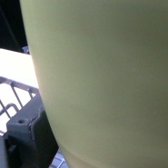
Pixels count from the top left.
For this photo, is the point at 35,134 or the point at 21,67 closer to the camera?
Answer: The nearer one is the point at 35,134.
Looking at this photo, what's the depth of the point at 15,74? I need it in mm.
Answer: The camera is 439 mm from the point at 15,74.
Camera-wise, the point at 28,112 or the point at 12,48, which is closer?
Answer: The point at 28,112 is closest.
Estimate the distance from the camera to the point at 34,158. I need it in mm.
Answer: The point at 34,158 sits about 75 mm away.
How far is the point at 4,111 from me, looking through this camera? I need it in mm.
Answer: The camera is 268 mm from the point at 4,111.
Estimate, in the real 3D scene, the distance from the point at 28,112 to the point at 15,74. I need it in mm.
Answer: 380 mm or so.
